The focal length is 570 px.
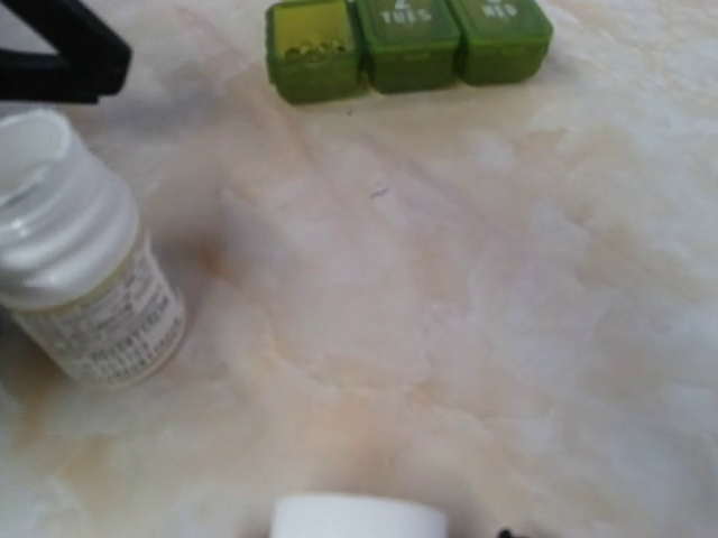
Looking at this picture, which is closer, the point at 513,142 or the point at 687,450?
the point at 687,450

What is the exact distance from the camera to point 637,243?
140 millimetres

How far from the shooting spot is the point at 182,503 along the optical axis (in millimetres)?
107

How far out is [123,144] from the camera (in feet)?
0.574

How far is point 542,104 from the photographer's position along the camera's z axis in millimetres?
176

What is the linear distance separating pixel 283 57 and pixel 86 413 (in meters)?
0.113

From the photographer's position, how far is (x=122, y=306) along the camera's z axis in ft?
0.340

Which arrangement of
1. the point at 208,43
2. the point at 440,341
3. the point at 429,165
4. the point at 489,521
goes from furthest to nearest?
1. the point at 208,43
2. the point at 429,165
3. the point at 440,341
4. the point at 489,521

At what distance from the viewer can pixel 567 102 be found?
6.95 inches

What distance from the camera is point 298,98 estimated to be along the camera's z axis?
0.174m

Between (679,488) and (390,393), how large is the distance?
0.063 metres

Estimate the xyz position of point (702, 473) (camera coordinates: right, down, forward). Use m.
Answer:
(0.072, 0.042, 0.104)

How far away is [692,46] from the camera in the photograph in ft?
0.648

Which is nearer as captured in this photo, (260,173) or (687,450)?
(687,450)

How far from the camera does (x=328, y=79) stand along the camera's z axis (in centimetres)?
16.8

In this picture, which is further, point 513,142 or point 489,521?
point 513,142

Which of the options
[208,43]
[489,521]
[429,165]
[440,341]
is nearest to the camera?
[489,521]

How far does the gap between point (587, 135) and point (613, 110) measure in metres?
0.018

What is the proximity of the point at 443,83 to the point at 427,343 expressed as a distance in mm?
91

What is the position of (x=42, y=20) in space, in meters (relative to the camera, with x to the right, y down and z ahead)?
(-0.077, -0.062, 0.125)

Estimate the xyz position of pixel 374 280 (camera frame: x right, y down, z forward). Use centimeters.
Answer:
(0.5, 0.3, 13.8)

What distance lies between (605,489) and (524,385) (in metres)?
0.028
